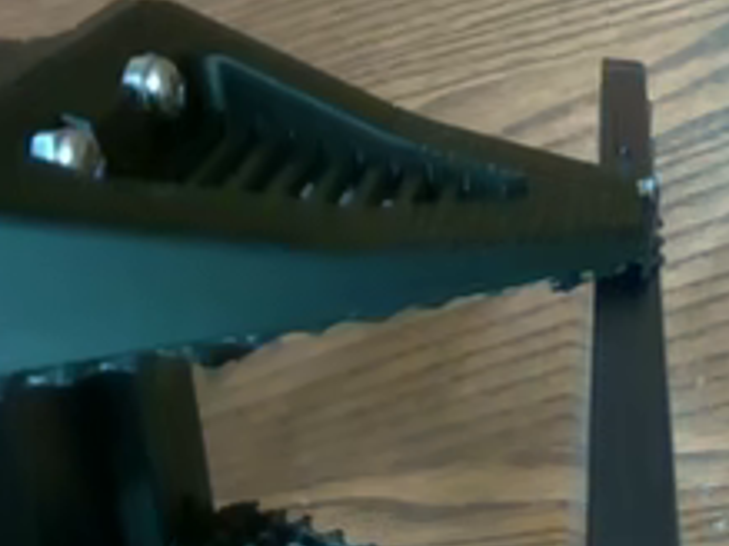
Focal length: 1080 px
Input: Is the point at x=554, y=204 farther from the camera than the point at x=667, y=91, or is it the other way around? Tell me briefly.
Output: The point at x=667, y=91 is further away.
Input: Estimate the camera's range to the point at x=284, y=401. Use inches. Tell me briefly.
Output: Its depth is about 14.6 inches.
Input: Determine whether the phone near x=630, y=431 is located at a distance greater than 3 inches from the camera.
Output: yes
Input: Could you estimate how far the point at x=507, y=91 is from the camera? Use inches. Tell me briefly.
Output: Somewhere near 13.7 inches.
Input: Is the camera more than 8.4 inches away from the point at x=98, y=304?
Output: no
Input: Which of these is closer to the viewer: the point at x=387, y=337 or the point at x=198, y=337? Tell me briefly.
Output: The nearer one is the point at x=198, y=337.
